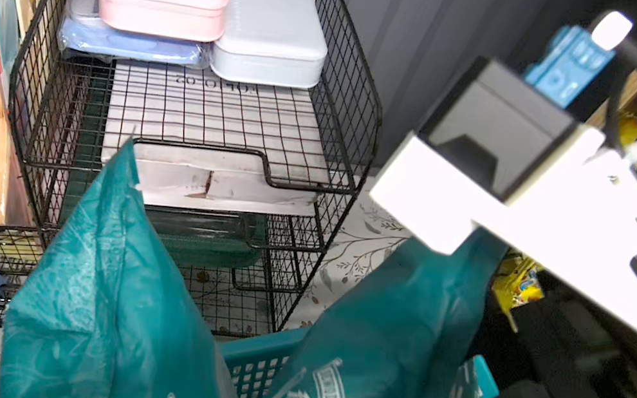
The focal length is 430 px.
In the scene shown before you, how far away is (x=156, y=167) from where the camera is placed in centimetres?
30.9

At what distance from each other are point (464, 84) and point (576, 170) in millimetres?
36

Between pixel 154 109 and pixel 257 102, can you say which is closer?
pixel 154 109

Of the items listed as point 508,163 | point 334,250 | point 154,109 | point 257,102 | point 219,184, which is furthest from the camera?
point 334,250

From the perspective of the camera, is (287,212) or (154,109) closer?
(154,109)

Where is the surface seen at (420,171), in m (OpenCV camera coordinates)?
(0.028, -0.006, 0.139)

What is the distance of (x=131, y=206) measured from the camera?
154 millimetres

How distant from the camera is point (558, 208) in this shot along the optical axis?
0.451 feet

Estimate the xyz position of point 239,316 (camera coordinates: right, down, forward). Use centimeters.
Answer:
(-8.7, 12.0, 45.3)

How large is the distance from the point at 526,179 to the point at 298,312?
0.378 metres

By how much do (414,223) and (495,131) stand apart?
0.099 feet

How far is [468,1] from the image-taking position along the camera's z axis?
570mm

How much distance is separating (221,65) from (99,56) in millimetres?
91

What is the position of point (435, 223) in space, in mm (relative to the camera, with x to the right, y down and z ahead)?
(33, 8, 139)

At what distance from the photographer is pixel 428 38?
0.591 m

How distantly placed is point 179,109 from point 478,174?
259mm

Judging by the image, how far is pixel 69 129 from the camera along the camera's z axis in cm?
35.0

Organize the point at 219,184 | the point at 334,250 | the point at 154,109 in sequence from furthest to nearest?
the point at 334,250 > the point at 219,184 > the point at 154,109

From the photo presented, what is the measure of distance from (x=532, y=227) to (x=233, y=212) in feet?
0.877

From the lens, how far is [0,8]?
26.4 centimetres

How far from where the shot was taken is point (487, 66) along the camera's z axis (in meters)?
0.133

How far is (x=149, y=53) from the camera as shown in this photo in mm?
321

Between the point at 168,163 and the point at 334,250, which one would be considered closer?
the point at 168,163
